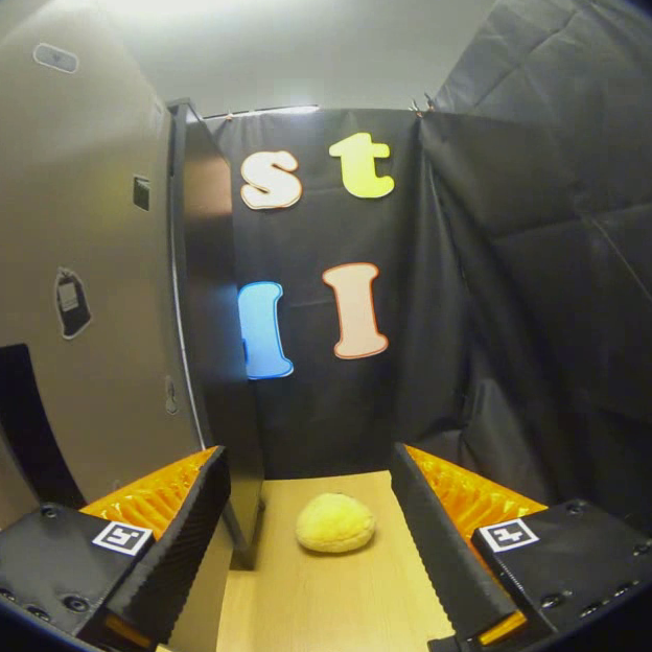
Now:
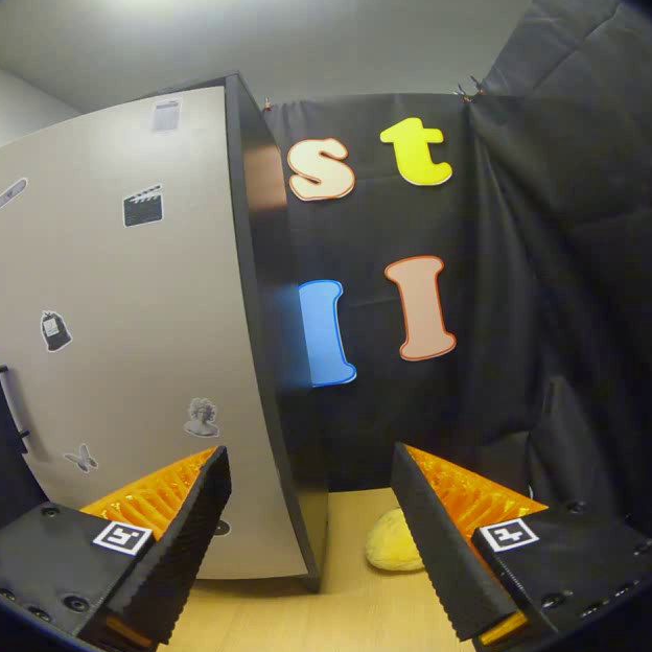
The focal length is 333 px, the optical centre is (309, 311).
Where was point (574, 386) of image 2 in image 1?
[502, 386]
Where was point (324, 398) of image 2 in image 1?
[261, 391]
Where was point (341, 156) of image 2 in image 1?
[291, 168]
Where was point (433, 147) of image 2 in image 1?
[378, 162]
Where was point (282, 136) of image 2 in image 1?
[238, 147]
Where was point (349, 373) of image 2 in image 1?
[286, 368]
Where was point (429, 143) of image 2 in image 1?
[376, 157]
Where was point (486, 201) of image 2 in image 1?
[425, 212]
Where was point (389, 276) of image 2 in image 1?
[326, 280]
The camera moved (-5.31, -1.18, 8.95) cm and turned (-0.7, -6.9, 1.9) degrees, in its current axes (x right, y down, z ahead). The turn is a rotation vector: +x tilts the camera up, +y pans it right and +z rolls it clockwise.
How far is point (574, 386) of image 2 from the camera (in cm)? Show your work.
In image 1: (502, 386)
Lens distortion: too large to triangulate
Depth by eye: about 68.9 cm
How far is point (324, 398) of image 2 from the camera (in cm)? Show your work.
In image 1: (261, 391)
Lens distortion: too large to triangulate
Depth by eye: about 87.2 cm
